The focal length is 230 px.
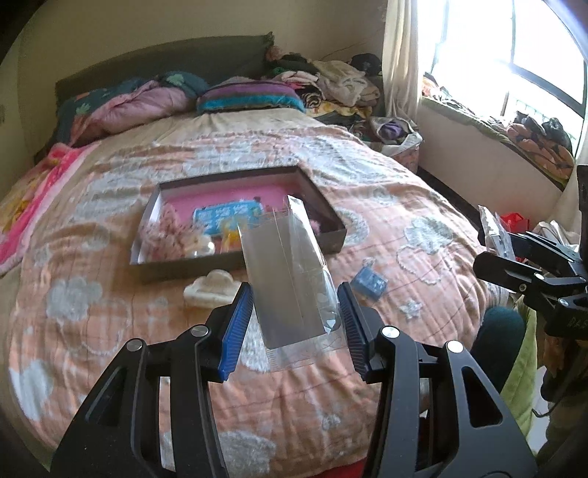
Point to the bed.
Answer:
(92, 294)

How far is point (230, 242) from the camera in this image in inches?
12.18

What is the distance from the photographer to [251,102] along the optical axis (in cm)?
108.0

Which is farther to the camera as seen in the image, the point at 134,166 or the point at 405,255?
the point at 134,166

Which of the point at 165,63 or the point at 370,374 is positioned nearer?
the point at 370,374

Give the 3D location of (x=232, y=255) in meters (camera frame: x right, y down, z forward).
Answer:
(-0.074, 0.025, 0.267)

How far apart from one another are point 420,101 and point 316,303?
2022 millimetres

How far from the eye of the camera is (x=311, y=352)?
0.096 m

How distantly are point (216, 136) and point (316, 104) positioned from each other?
113.9 centimetres

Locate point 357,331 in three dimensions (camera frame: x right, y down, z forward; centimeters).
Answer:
(2.5, 3.8, 8.0)

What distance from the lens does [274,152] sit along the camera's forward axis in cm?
61.7

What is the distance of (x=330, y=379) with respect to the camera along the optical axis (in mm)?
198

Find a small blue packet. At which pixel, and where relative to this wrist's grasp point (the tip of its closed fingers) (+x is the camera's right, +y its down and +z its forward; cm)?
(369,285), offset (9.5, 2.9, 13.5)

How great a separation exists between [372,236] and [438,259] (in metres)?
0.131

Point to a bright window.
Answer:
[515, 48]

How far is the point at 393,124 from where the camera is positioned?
142.0 centimetres

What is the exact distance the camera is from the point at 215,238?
32.9 centimetres

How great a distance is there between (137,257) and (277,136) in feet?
2.018

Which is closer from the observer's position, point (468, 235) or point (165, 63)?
point (468, 235)

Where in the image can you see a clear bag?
(290, 279)

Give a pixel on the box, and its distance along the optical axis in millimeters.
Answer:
(235,257), 272 millimeters

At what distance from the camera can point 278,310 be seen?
10.4 centimetres
